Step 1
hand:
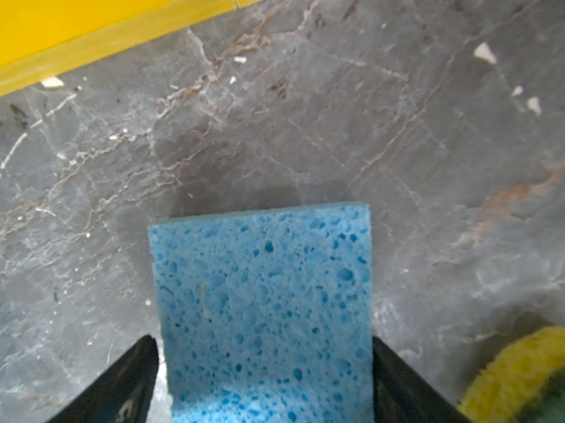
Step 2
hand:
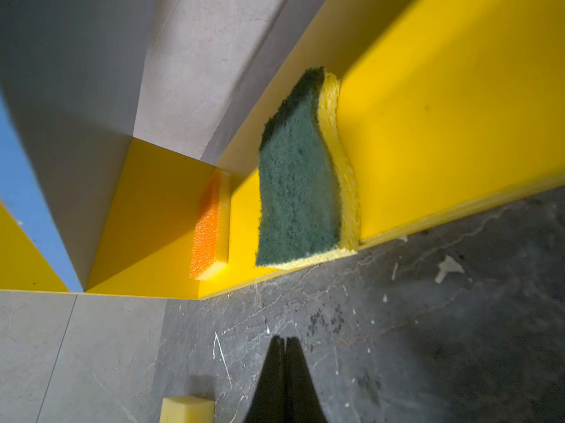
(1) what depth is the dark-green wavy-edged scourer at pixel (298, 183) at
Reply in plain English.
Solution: It's roughly 0.134 m from the lens.
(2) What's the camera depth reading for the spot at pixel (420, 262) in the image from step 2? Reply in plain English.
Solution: The camera is 0.103 m from the spot at pixel (420, 262) in the image from step 2.
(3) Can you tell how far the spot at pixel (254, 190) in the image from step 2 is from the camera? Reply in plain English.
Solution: About 0.239 m from the camera.
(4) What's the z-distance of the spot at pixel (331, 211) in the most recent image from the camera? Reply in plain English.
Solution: It's 0.108 m away.
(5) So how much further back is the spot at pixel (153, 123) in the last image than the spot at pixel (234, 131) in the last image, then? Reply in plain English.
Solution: Approximately 0.144 m.
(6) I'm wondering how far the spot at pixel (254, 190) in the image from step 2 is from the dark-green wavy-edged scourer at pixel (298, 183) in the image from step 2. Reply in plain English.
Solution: Straight line: 0.112 m.
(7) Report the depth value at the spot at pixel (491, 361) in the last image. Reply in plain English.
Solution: Roughly 0.077 m from the viewpoint.
